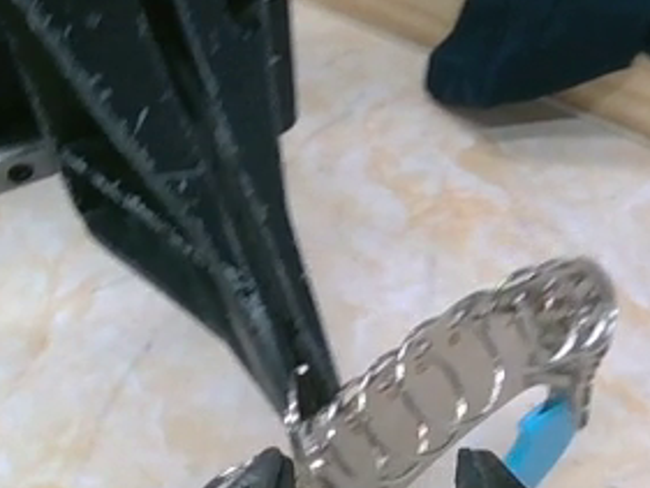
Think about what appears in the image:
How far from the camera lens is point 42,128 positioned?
21.7cm

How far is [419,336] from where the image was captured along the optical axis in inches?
7.08

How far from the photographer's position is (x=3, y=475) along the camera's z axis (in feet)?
1.10

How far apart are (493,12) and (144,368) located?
235 mm

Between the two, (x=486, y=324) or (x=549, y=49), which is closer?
(x=486, y=324)

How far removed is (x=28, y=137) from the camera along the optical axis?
21.8 centimetres

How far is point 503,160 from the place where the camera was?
0.45 metres

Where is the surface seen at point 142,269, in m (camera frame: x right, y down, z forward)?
(-0.042, 0.006, 0.216)

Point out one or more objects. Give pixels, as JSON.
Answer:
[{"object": "keyring", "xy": [463, 361]}]

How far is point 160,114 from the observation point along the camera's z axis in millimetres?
169

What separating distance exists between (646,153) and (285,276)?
323 mm

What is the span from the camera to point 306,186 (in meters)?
0.44

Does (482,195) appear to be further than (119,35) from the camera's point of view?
Yes

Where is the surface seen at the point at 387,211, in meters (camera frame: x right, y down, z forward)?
(0.030, -0.014, 0.426)

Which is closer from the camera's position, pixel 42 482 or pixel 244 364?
pixel 244 364

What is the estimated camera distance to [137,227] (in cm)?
20.9

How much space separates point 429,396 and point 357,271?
22.2cm

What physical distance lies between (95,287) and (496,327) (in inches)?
9.96
